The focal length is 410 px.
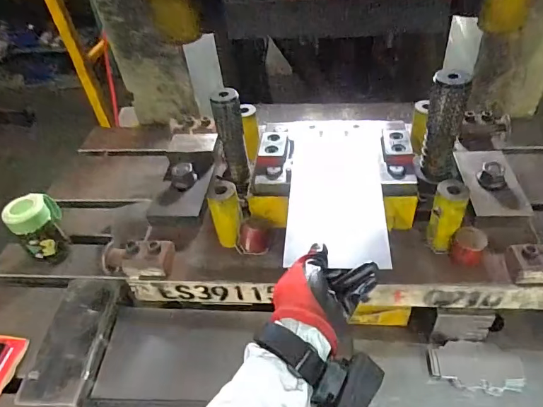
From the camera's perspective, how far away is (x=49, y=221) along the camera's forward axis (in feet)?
2.472

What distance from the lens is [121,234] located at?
815 millimetres

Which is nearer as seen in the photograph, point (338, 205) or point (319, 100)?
point (338, 205)

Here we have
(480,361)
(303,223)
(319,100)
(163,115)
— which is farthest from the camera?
(319,100)

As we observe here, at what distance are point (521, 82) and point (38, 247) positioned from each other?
106.8 cm

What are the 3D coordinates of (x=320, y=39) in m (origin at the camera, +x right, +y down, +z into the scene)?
(0.315, -1.041, 2.601)

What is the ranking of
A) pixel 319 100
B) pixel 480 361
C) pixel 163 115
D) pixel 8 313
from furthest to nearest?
pixel 319 100
pixel 163 115
pixel 8 313
pixel 480 361

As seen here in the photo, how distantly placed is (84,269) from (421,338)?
0.622 metres

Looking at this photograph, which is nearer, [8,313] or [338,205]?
[338,205]

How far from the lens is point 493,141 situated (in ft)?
2.411

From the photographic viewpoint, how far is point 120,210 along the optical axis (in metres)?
0.903

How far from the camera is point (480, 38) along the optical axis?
2.940 feet

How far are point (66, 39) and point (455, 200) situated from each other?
1077 mm

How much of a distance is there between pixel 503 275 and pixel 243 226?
35.5 centimetres

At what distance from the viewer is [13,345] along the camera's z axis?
2.158 ft

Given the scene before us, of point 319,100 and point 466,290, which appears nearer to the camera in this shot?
point 466,290

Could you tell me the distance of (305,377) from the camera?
32.7 centimetres

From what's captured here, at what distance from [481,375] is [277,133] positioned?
0.456 metres

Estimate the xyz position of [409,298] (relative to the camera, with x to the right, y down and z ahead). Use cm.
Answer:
(18.9, 13.0, 54.9)

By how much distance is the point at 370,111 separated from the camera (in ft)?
4.980

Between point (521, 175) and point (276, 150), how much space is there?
26.58 inches

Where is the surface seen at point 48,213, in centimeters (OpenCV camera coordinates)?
(-39.3, 1.7, 75.3)

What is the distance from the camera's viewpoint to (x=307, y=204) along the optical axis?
532 mm
